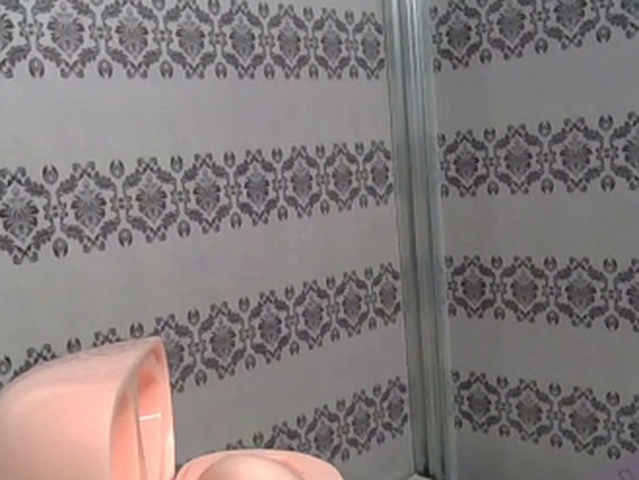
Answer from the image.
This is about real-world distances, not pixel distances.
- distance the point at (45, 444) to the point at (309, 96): 29 inches
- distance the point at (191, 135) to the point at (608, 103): 15 inches
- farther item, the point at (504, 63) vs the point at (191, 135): the point at (504, 63)
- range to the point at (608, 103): 29 inches
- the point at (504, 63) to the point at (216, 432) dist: 18 inches
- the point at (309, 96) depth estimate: 31 inches
